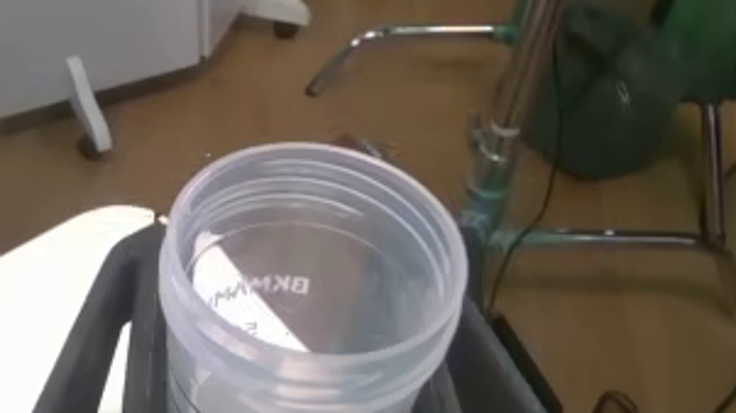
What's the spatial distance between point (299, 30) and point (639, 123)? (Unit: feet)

2.2

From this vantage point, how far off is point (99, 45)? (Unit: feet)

4.3

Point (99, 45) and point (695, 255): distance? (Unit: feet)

3.3

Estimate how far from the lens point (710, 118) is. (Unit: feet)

4.4

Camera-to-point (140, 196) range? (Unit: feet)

4.2

